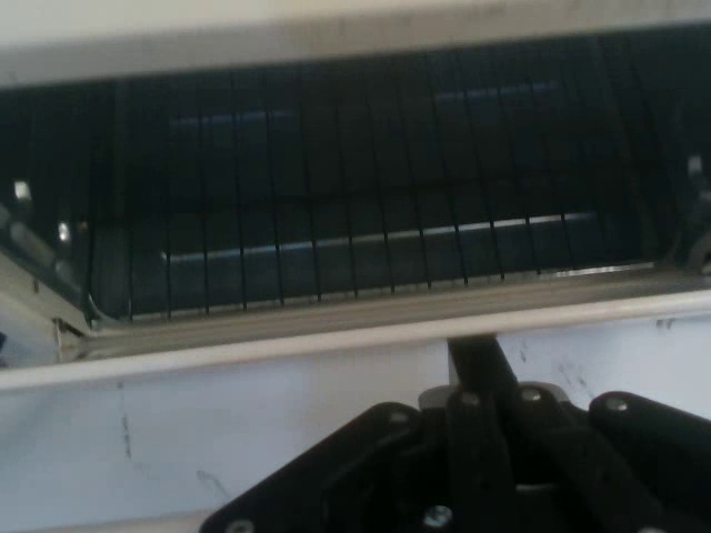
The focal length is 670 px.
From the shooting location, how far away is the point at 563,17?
0.180m

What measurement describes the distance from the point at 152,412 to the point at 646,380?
312mm

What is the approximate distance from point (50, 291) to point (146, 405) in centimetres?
10.7

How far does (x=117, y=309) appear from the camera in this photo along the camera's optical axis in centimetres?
42.7

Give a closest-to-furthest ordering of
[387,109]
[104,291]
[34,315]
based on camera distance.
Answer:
1. [34,315]
2. [104,291]
3. [387,109]

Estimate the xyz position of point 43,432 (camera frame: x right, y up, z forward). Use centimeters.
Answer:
(-19.4, -10.4, 42.3)

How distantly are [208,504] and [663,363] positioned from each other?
0.297 m

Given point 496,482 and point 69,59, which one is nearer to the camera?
point 496,482

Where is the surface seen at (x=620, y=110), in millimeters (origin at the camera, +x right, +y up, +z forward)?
(184, 108, 472)

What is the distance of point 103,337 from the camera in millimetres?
404

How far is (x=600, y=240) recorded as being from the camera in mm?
453

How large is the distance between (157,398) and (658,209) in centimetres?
34.4

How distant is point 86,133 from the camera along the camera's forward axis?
44.4 centimetres

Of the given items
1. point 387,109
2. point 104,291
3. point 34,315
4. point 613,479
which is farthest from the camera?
point 387,109

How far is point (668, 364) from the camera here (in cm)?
43.2

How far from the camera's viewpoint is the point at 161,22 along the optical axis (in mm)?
169

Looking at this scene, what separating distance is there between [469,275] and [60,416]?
0.276 meters

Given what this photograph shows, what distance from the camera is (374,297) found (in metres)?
0.431

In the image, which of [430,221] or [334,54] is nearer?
[334,54]

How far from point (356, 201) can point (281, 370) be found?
0.127 m

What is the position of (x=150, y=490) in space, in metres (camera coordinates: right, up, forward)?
(-0.124, -0.136, 0.408)

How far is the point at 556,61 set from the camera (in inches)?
19.82

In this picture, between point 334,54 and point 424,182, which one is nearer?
point 334,54
